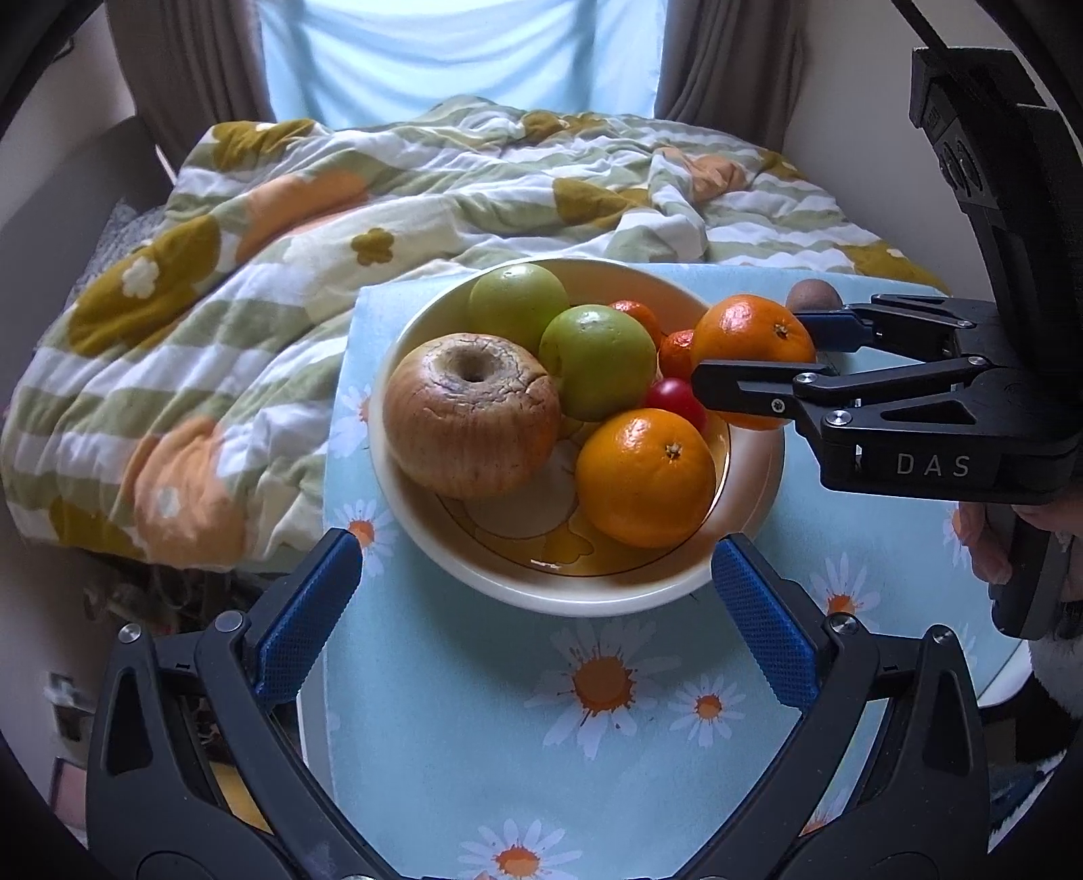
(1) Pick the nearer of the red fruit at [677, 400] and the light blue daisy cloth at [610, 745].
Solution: The closer one is the light blue daisy cloth.
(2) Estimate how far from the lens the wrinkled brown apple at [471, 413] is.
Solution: 5.6 inches.
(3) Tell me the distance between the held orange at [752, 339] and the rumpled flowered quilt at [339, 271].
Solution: About 22.5 inches apart.
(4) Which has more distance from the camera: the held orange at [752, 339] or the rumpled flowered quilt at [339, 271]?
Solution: The rumpled flowered quilt is deeper.
